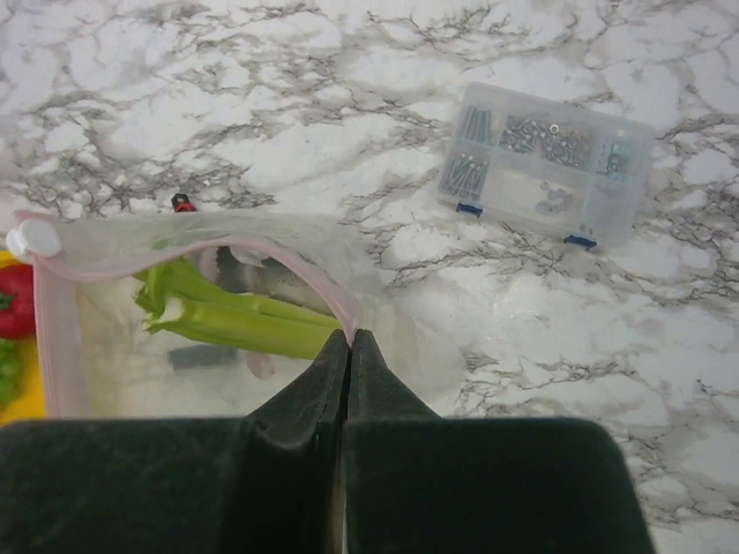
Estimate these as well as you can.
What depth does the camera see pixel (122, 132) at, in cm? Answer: 56.2 centimeters
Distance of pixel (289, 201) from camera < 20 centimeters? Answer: no
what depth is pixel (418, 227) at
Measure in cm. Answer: 51.3 centimeters
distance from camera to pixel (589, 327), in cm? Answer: 48.2 centimeters
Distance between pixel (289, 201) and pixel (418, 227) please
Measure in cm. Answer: 15.4 centimeters
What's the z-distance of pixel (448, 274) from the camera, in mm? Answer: 503 millimeters
